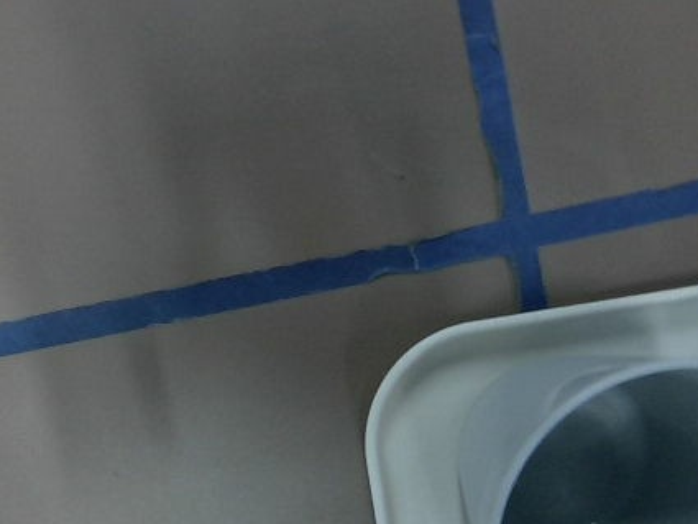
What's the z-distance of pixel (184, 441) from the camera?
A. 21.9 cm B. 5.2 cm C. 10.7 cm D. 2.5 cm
A
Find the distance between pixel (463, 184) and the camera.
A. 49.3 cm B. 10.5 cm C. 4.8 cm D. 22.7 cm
D
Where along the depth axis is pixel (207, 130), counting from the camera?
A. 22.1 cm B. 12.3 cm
A
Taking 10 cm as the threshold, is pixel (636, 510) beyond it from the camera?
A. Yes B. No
A
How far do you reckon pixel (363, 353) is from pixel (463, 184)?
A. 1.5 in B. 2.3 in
B
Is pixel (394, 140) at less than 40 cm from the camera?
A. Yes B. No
A
